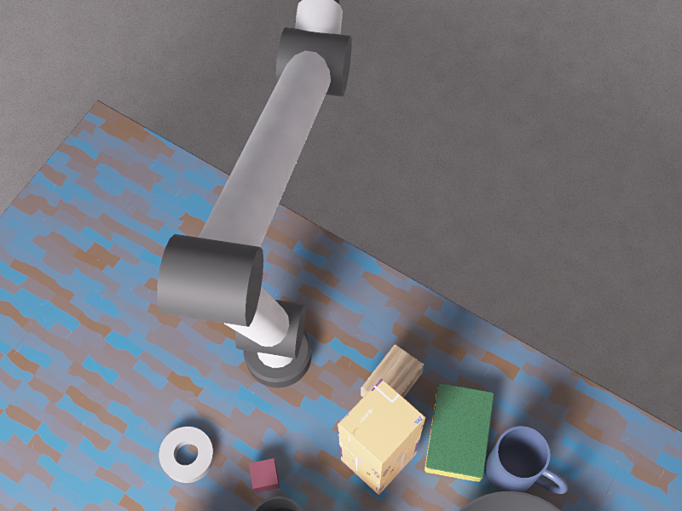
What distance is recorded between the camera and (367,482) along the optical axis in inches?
49.32

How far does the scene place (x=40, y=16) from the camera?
8.868 feet

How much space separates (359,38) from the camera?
2.654 meters

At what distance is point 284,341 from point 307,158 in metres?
1.373

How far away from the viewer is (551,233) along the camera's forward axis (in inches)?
95.14

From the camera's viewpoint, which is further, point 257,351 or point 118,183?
point 118,183

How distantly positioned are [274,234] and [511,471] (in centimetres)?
46.5

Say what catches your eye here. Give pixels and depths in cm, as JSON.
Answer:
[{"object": "box", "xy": [380, 435], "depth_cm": 108.4}, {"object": "mug", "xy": [522, 462], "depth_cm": 126.7}]

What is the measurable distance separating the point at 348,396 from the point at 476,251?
1156mm

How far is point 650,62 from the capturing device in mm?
2607

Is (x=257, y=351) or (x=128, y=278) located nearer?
(x=257, y=351)

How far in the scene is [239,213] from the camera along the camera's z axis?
2.819 feet

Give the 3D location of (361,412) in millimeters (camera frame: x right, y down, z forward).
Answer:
(22, 176, 1094)

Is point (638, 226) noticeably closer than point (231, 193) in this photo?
No

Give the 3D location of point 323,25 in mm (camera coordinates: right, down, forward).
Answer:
(-20, -258, 1098)

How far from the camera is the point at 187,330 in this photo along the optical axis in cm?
135.0

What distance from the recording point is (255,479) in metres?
1.236

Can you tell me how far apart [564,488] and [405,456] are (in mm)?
197
